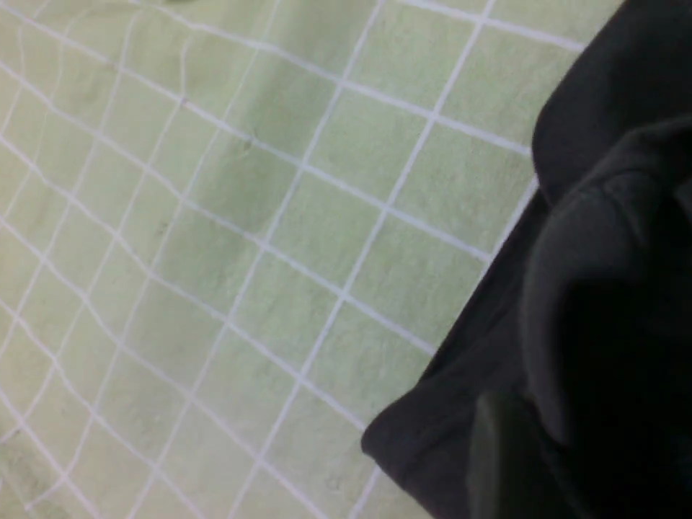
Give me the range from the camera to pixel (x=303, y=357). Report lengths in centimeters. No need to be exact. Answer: 27 centimeters
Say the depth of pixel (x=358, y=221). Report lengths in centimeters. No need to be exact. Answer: 27 centimeters
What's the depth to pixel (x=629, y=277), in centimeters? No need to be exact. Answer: 13 centimeters
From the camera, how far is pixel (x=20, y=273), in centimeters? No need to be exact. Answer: 38 centimeters
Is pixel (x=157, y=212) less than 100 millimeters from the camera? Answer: No
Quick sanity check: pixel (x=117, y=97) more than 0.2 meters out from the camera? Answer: Yes
